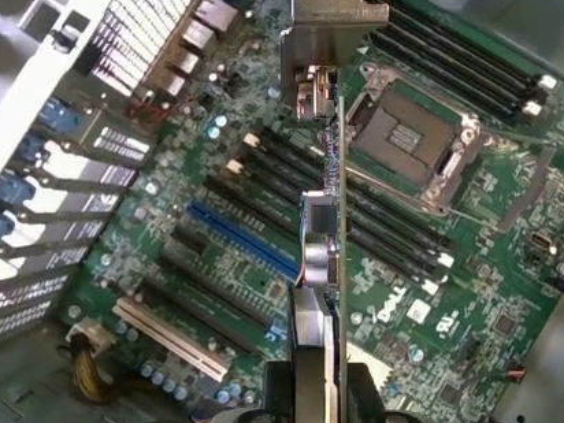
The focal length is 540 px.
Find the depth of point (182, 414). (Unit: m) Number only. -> 0.362
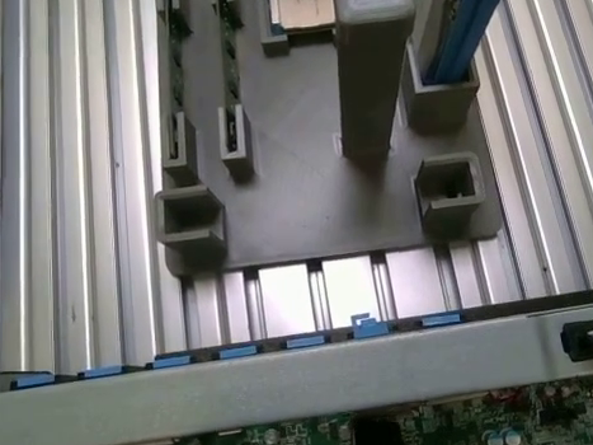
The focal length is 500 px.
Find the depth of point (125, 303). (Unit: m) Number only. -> 0.315
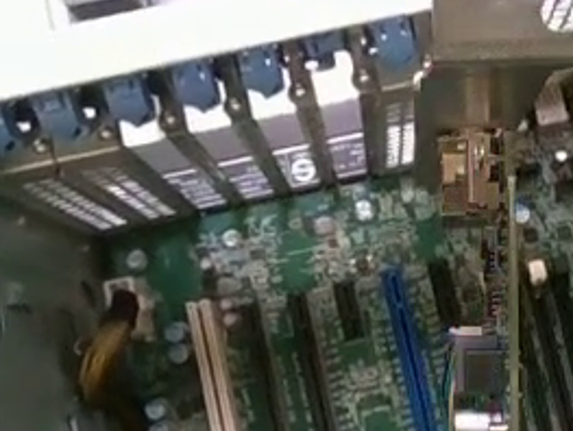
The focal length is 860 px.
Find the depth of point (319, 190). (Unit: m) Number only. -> 0.379
